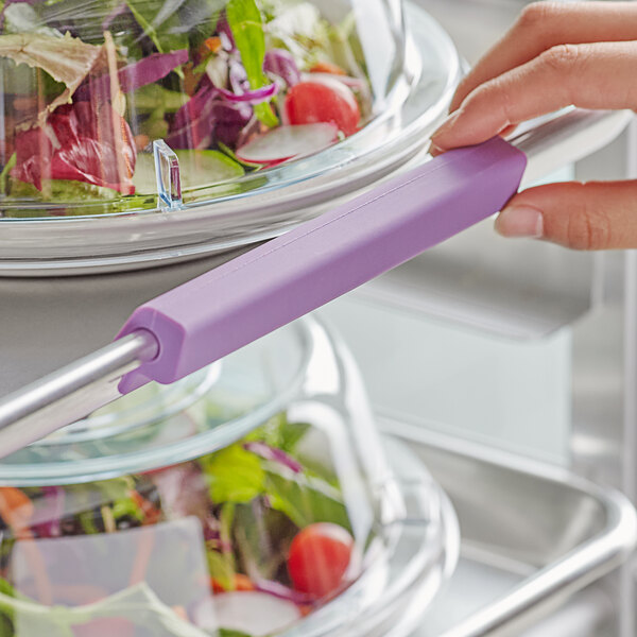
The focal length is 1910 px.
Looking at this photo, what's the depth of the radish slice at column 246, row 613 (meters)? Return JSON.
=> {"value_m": 0.686}
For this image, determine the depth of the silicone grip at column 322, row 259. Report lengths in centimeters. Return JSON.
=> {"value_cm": 55.3}
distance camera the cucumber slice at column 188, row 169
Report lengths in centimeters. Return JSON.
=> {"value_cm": 61.2}
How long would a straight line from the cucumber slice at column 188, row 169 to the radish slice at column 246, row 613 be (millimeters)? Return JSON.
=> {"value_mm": 171}
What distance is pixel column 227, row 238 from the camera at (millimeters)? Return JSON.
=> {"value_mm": 595}
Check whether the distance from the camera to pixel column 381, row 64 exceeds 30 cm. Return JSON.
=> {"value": true}
